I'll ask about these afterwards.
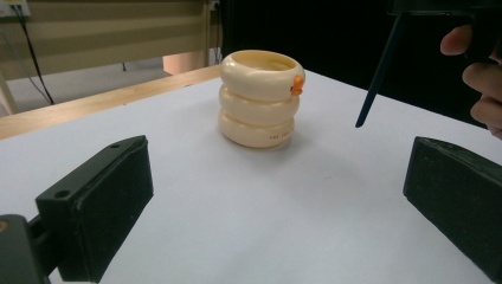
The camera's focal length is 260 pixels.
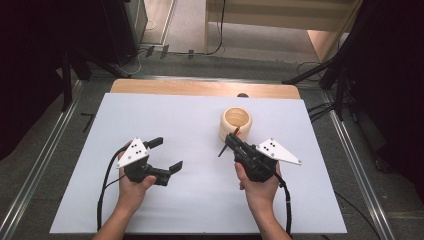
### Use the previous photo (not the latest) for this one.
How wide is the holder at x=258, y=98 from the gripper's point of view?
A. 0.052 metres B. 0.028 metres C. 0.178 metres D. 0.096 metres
D

